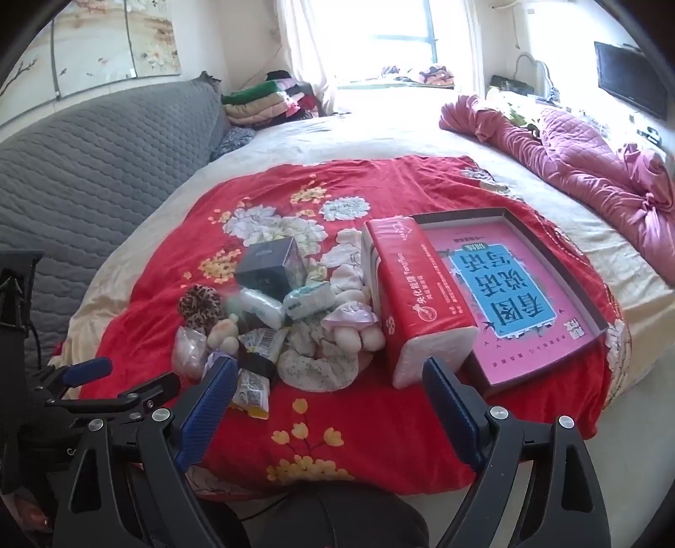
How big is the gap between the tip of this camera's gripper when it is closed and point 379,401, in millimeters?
138

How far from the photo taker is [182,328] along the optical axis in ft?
0.91

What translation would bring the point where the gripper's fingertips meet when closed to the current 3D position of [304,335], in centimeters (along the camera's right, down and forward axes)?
(-3.1, 1.4, 14.5)

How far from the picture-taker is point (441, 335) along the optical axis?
0.19m

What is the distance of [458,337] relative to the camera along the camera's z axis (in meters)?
0.20

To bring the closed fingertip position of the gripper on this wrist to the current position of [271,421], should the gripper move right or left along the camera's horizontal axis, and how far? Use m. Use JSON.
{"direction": "left", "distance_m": 0.062}

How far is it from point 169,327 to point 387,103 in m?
3.02

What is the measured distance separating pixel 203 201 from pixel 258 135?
1.12 metres

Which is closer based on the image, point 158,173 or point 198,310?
point 198,310

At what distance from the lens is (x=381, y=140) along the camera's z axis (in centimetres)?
92.5

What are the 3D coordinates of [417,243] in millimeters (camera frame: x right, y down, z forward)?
(94, -50, 275)

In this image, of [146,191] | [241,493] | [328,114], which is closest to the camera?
[241,493]

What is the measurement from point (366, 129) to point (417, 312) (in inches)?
47.85

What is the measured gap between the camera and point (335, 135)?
1.10 metres

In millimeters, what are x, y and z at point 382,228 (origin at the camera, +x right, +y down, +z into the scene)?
(59, -71, 298)

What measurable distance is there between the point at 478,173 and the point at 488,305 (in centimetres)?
51.2

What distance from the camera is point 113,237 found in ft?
1.94

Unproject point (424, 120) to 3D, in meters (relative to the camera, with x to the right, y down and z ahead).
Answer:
(0.540, -0.986, 1.229)

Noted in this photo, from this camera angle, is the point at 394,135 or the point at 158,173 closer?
the point at 158,173

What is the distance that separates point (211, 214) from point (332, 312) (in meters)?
0.51

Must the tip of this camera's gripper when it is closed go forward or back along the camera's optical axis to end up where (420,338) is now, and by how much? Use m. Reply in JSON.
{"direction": "forward", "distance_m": 0.063}

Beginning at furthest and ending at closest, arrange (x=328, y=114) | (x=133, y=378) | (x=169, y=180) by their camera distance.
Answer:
(x=328, y=114), (x=169, y=180), (x=133, y=378)

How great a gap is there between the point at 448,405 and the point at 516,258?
0.38 m

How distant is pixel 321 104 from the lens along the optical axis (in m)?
2.14

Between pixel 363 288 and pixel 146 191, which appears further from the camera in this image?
pixel 146 191

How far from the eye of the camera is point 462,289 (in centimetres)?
32.2

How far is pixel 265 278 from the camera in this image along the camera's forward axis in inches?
13.04
